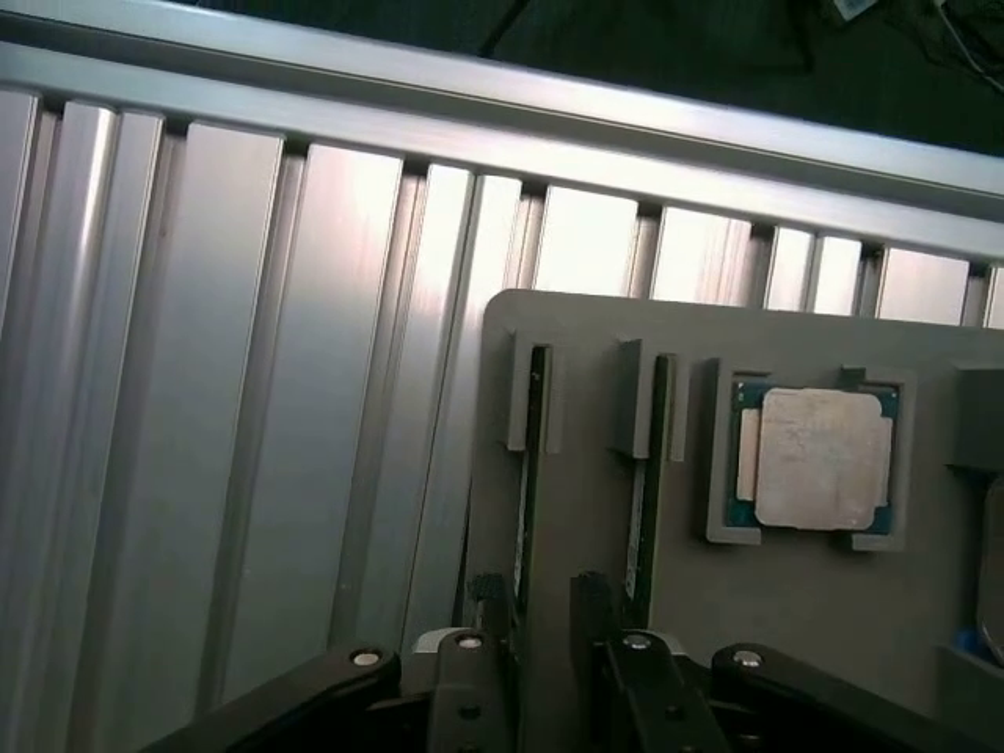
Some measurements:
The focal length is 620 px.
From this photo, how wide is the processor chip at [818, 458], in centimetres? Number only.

4.9

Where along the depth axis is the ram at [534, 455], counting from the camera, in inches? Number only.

7.0

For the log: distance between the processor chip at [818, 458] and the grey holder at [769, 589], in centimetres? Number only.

4.7

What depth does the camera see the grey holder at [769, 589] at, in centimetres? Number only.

20.2

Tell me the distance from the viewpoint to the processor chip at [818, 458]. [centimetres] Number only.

18.9

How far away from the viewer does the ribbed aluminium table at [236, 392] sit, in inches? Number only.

7.9

